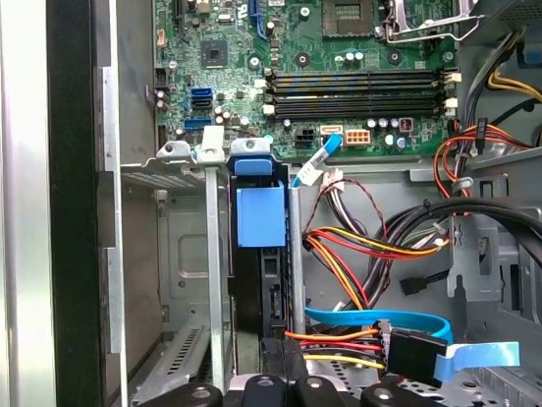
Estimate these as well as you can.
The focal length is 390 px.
**Could you estimate how far the disk seen at [261, 261] is from the camera?
A. 7.0 in
B. 1.7 in
C. 3.4 in**
A

**Looking at this photo, what's the depth of the spot at pixel [337, 233]?
A. 20.3 in
B. 10.5 in
C. 75.8 in
D. 39.3 in**
B

**Now determine: the spot at pixel [401, 41] or the spot at pixel [454, 260], which is farther from the camera?
A. the spot at pixel [401, 41]
B. the spot at pixel [454, 260]**
A

**How far into the scene is the spot at pixel [305, 145], counting from the camera?
A. 25.8 in
B. 12.6 in**
B

**What is the depth value of the spot at pixel [343, 215]?
A. 51.4 in
B. 24.7 in
C. 11.8 in
D. 107.3 in**
C

